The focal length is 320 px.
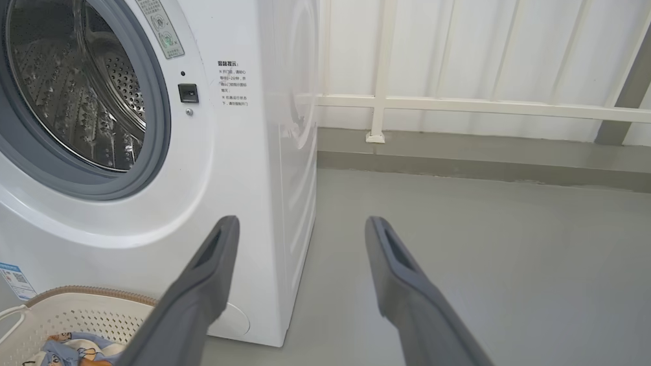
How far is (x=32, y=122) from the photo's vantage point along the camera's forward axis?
45.9cm

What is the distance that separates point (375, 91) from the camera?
3.838 ft

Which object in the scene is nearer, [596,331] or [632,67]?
[596,331]

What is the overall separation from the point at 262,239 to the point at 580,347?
604 millimetres

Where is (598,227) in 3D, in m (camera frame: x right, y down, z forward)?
(0.730, 0.120, 0.926)

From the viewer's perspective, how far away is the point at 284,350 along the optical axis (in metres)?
0.568

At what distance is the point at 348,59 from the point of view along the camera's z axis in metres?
1.134

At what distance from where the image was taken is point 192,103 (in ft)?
1.150

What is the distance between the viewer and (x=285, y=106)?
0.418 m

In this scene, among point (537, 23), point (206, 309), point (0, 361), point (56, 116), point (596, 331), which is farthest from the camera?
point (537, 23)

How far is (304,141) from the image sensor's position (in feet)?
1.910

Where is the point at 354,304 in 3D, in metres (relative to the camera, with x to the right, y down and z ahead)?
(0.056, 0.244, 0.668)

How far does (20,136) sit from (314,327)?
1.926ft

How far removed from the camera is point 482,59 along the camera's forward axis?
3.616ft

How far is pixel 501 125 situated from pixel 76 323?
142.7cm

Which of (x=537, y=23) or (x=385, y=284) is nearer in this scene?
(x=385, y=284)

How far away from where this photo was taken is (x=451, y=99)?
1.131 meters

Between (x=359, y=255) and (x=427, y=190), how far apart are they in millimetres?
406

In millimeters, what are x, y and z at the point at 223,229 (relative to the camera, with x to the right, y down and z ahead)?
(-30, 14, 93)

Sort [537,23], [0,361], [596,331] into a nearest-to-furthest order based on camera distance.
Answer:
[0,361] → [596,331] → [537,23]

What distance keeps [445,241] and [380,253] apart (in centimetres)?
82.5

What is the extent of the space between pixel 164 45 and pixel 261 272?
31.3 centimetres
